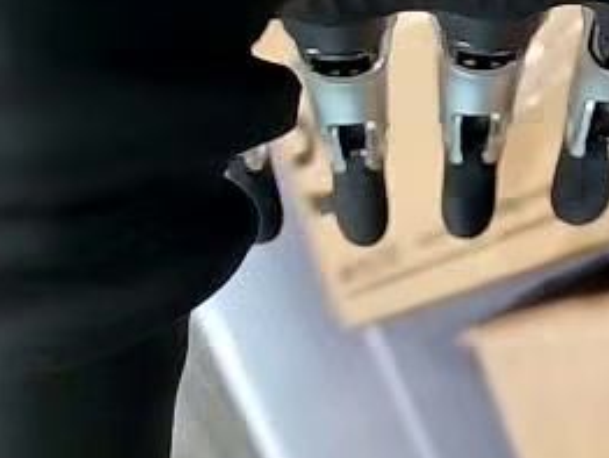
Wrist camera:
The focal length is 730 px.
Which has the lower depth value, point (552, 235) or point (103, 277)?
point (103, 277)
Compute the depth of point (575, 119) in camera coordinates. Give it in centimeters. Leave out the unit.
15.2
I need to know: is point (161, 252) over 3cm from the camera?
Yes.
